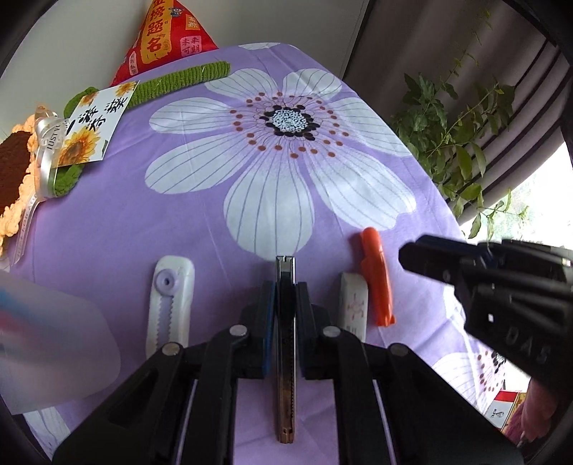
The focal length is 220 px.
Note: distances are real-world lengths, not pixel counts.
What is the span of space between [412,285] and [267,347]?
4.76 inches

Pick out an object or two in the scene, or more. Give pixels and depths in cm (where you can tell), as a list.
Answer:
- lilac slider (167, 282): 11.0 cm
- black utility knife (285, 353): 10.8 cm
- purple floral cloth (201, 214): 14.1 cm
- sunflower card (96, 129)
- translucent plastic box (47, 343)

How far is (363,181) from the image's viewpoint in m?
0.168

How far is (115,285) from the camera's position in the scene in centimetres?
11.4

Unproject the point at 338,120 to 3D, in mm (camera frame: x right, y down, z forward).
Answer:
(51, -113, 195)

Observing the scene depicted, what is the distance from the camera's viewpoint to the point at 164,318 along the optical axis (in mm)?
102

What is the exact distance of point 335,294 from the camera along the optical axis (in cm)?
13.3

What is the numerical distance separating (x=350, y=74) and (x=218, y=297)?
0.862 meters

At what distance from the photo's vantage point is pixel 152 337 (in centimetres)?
9.6

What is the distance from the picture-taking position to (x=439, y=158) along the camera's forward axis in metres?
0.395

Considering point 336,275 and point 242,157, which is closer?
point 336,275

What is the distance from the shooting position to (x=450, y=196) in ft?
1.441

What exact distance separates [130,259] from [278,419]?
141 millimetres

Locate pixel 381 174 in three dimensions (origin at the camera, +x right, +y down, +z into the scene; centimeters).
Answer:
(8.3, -5.2, 17.6)

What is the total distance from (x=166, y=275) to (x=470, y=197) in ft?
1.991

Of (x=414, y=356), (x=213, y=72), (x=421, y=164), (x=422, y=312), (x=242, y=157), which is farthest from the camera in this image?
(x=421, y=164)

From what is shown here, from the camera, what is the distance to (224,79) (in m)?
0.203

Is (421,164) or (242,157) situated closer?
(242,157)
